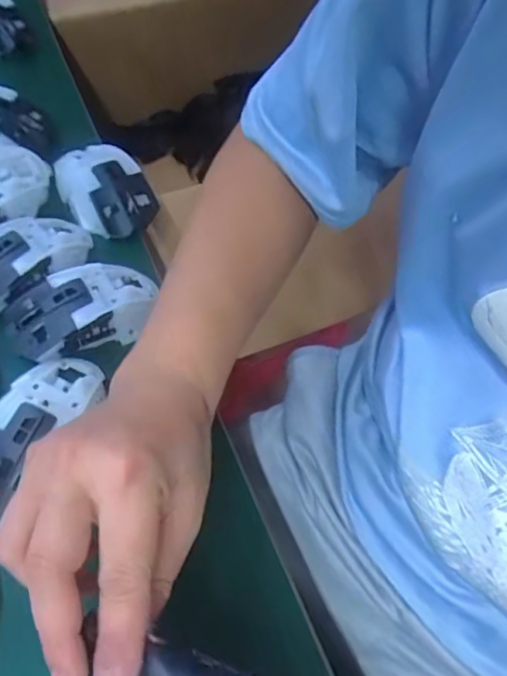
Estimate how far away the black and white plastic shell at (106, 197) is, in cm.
48.1
